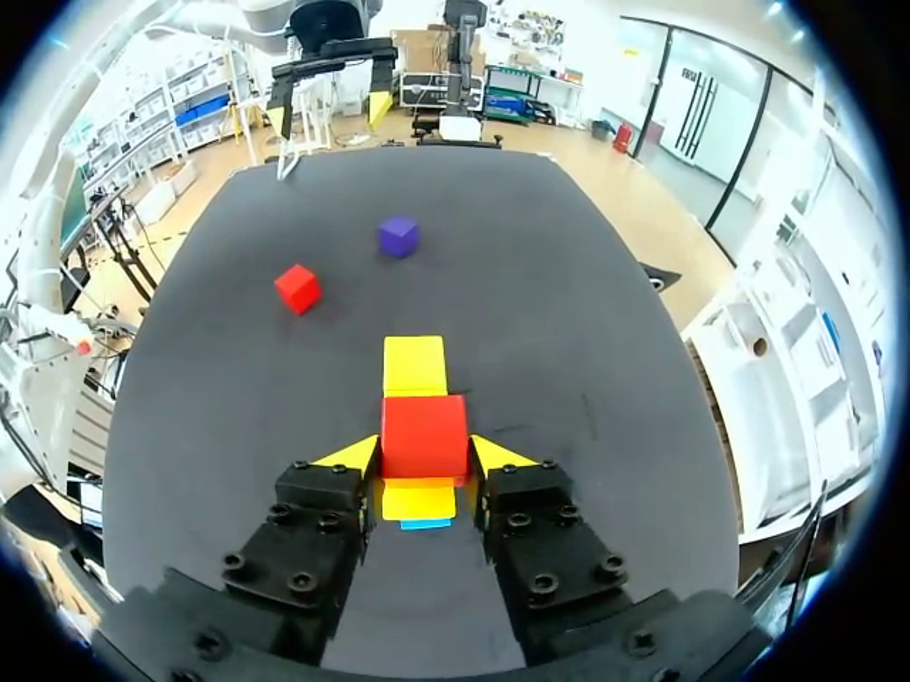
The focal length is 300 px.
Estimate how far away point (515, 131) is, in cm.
274.4
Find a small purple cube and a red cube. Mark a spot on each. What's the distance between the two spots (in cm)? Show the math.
Small purple cube: at (400, 233), depth ≈ 29.8 cm
Red cube: at (299, 287), depth ≈ 25.0 cm
Gap in the image plane ≈ 10.6 cm
Depth gap = 29.8 - 25.0 = 4.8 cm
Straight-line distance = √(gap in the image plane² + depth gap²) = √(10.6² + 4.8²) = 11.6 cm
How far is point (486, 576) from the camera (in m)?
0.151
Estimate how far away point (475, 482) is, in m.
0.090
